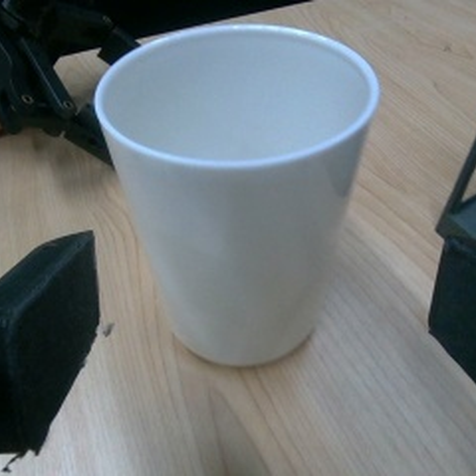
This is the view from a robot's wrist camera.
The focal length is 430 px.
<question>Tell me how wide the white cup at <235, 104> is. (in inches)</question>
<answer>The width of the white cup at <235, 104> is 2.5 in.</answer>
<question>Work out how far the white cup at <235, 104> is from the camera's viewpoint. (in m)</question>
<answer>The distance between the lens and the white cup at <235, 104> is 0.150 m.</answer>
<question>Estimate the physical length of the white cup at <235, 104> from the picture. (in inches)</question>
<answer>The longest measurement of the white cup at <235, 104> is around 4.4 in.</answer>
